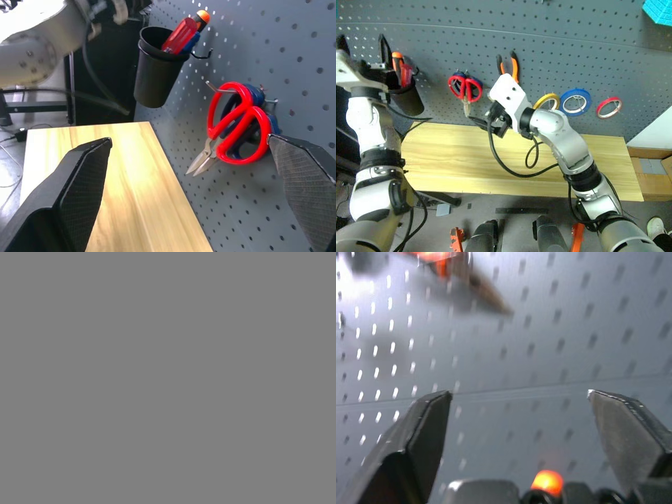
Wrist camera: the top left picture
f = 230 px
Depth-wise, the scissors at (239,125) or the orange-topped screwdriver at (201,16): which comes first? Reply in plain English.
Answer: Comparing the scissors at (239,125) with the orange-topped screwdriver at (201,16), the nearer to the camera is the scissors.
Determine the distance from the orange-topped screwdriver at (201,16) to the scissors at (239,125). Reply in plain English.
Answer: The distance separating the orange-topped screwdriver at (201,16) and the scissors at (239,125) is roughly 171 millimetres.
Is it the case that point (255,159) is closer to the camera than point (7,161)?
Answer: yes
